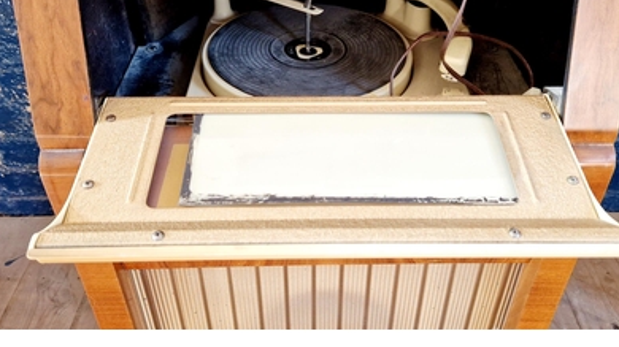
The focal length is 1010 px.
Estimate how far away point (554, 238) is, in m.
0.882
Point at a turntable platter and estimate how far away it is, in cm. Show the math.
Location: (300, 67)
Edge pixels: (202, 56), (408, 57)
Span in the image = sqrt((408 - 202)^2 + (57 - 56)^2) = 206 px
Real span ≈ 24.7 cm
Distance = focal length * real span / span in the image = 1010 * 24.7 / 206 = 121.1 cm
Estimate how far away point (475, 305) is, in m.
1.099
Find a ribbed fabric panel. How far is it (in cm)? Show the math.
Location: (322, 297)
Edge pixels: (129, 300), (513, 293)
Span in the image = sqrt((513 - 129)^2 + (300 - 293)^2) = 384 px
Real span ≈ 41.4 cm
Distance = focal length * real span / span in the image = 1010 * 41.4 / 384 = 108.9 cm
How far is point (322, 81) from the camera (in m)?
1.165
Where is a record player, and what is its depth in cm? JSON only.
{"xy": [324, 99], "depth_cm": 102.1}
